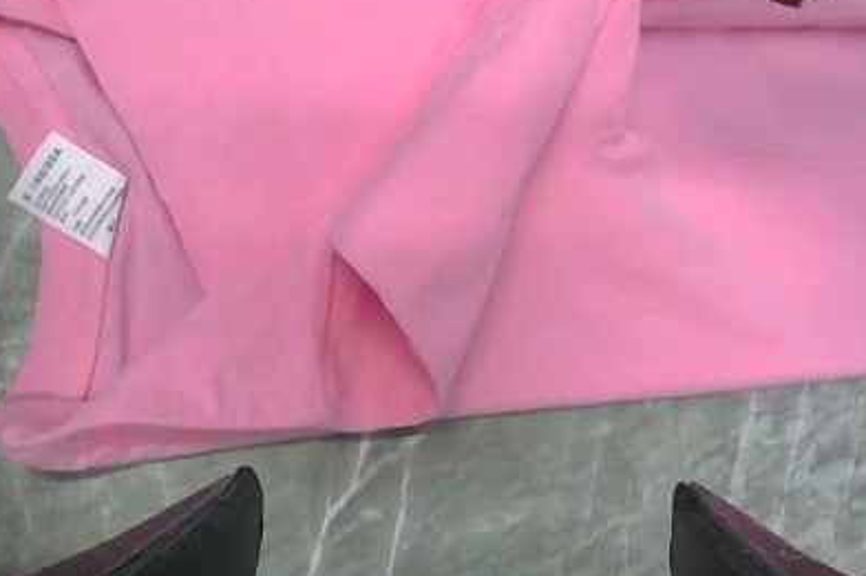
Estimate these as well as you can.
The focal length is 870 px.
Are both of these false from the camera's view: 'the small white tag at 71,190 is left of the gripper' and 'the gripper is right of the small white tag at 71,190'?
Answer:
No
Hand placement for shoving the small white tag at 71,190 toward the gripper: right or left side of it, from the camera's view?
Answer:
Left
